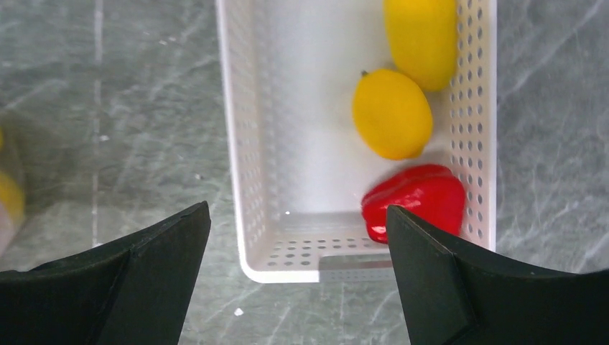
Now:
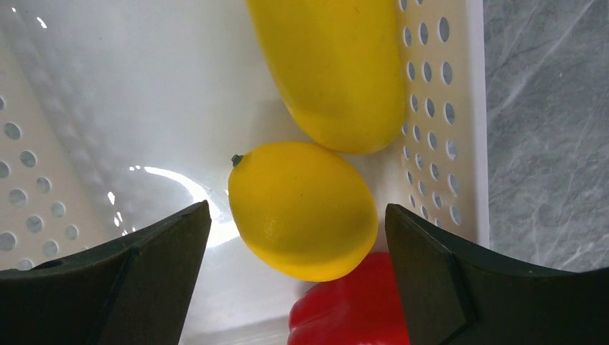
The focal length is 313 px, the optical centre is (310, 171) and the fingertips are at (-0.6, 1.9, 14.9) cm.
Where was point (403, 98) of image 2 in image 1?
[454, 60]
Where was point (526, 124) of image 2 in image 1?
[527, 104]
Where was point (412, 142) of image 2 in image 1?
[456, 91]
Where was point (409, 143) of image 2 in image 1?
[454, 91]
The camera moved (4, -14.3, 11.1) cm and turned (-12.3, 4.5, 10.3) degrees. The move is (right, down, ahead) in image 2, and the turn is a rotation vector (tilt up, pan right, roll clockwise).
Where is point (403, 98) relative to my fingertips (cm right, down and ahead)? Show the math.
Same point in image 1: (454, 60)
Lens distortion: small
Without the rotation = (454, 60) rotated by (12.3, -4.5, -10.3) degrees = (410, -43)
Disparity in y = -43 - 98 = -141 px
Pixels from centre = -43 - 171 = -214 px
Depth = (focal length * move down - pixels from centre * move ahead) / disparity = (313 * (-14.3) - (-214) * 11.1) / (-141) = (-4475.9 - (-2375.4)) / (-141) = -2100.5 / (-141) = 14.9 cm
Right of the camera = (x - centre x) * depth / focal length = (403 - 310) * 14.9 / 313 = 4.4 cm
Down from the camera = (y - centre y) * depth / focal length = (98 - 171) * 14.9 / 313 = -3.5 cm
Offset = (right, down, depth) - fingertips = (4.4, -3.5, 14.9) - (-0.6, 1.9, 14.9) = (5.0, -5.4, 0.0) cm
Would closing now pinch that exact spot? no
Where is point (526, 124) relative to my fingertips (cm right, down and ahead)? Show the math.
Same point in image 1: (527, 104)
Lens distortion: small
Without the rotation = (527, 104) rotated by (12.3, -4.5, -10.3) degrees = (487, -3)
Disparity in y = -3 - 124 = -127 px
Pixels from centre = -3 - 171 = -174 px
Depth = (focal length * move down - pixels from centre * move ahead) / disparity = (313 * (-14.3) - (-174) * 11.1) / (-127) = (-4475.9 - (-1931.4)) / (-127) = -2544.5 / (-127) = 20.0 cm
Right of the camera ~ 14.0 cm
Down from the camera ~ -3.0 cm
Offset = (right, down, depth) - fingertips = (14.0, -3.0, 20.0) - (-0.6, 1.9, 14.9) = (14.6, -4.9, 5.1) cm
Would closing now pinch that exact spot? no
